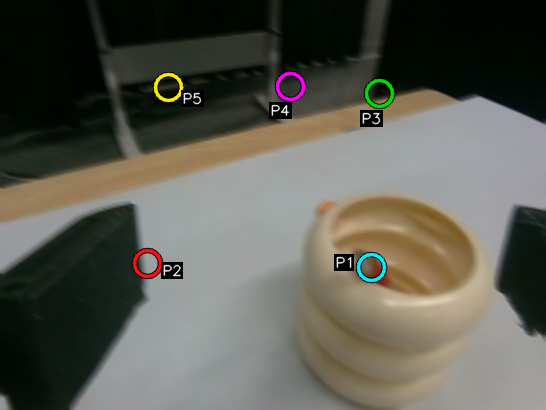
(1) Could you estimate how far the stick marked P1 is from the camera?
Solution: Looks like 6.9 inches.
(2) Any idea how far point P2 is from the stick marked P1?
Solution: approx 8.1 inches
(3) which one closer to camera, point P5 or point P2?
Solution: Should be point P2.
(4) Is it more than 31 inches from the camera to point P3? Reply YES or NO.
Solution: YES
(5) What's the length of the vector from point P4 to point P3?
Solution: ~28.4 inches
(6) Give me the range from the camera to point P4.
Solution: Close to 84.4 inches.
